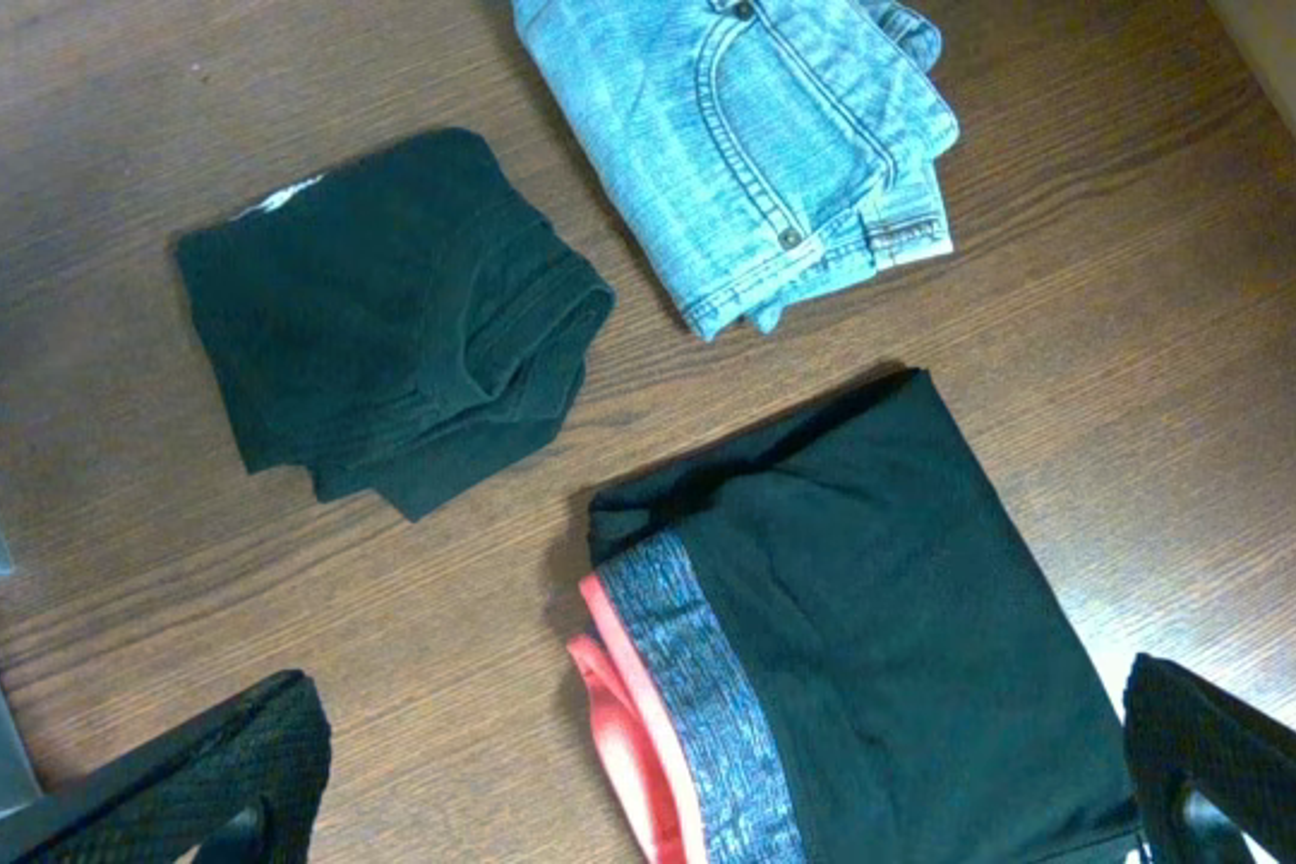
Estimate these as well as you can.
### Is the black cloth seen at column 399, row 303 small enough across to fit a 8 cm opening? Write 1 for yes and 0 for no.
0

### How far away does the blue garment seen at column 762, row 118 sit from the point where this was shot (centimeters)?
Roughly 35.3 cm

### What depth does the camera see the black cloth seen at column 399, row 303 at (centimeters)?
Roughly 33.6 cm

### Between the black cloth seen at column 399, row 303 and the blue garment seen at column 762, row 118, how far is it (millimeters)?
Roughly 181 mm

